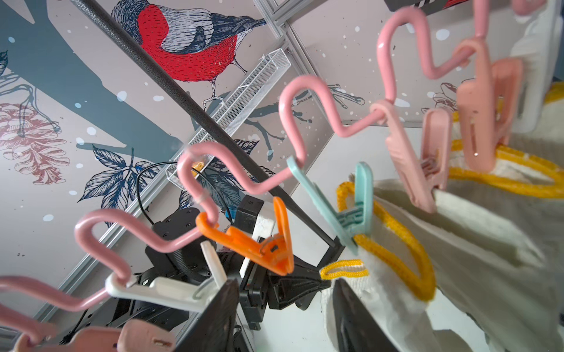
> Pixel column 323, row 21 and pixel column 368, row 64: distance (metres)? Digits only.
0.172
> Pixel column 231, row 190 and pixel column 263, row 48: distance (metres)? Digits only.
0.450
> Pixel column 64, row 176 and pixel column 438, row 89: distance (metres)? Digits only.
0.931
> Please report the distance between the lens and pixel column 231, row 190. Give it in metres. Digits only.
0.687
